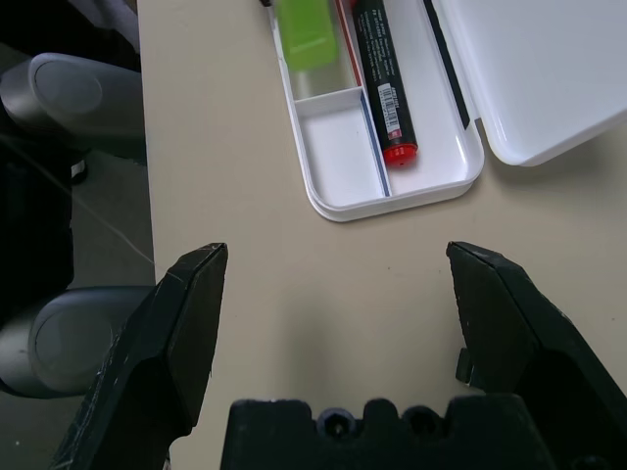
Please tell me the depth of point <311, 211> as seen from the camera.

199 millimeters

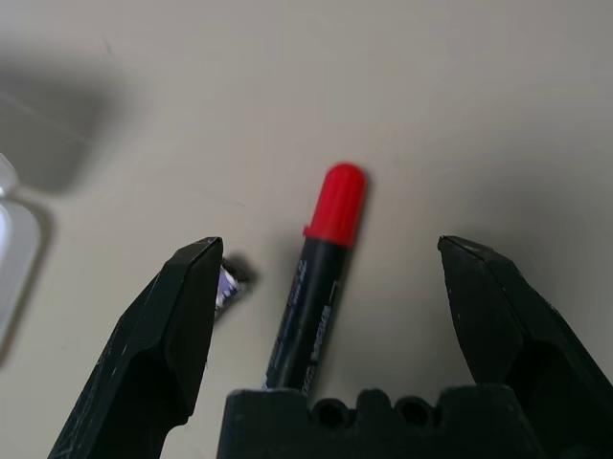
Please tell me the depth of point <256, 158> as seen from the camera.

170 millimeters

